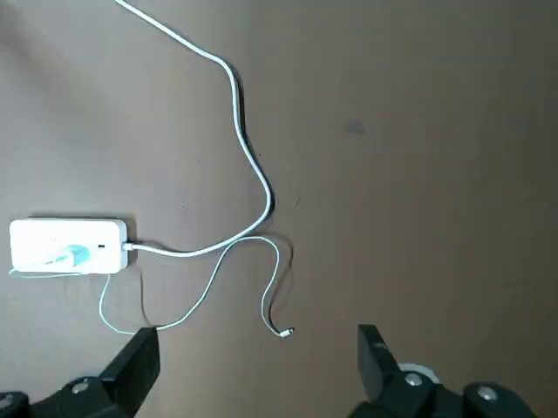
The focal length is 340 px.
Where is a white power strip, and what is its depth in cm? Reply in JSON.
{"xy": [47, 246], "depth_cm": 55.2}
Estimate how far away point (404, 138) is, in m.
0.557
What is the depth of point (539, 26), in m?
0.536
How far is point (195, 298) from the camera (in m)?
0.590
